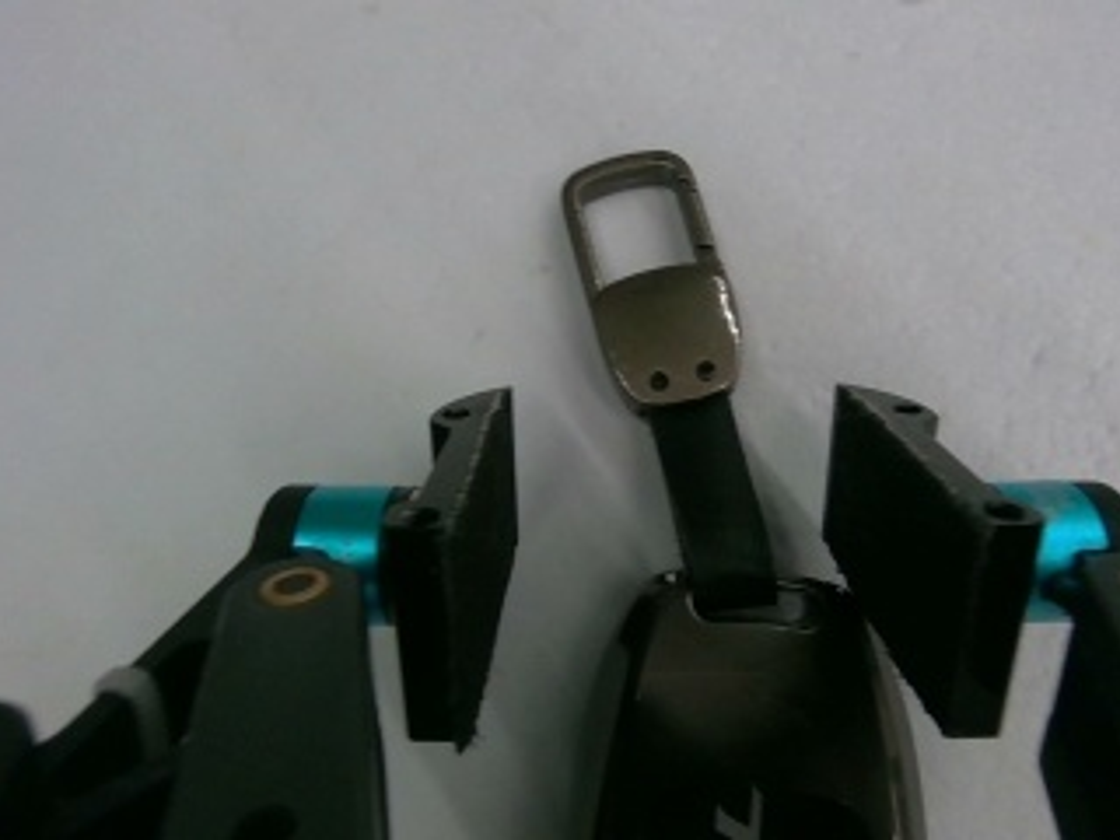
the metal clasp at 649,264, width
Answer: 1.9 centimetres
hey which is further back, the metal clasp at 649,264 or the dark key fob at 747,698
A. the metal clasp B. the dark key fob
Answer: A. the metal clasp
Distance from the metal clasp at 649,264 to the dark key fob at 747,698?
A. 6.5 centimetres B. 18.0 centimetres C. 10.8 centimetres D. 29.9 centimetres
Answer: A. 6.5 centimetres
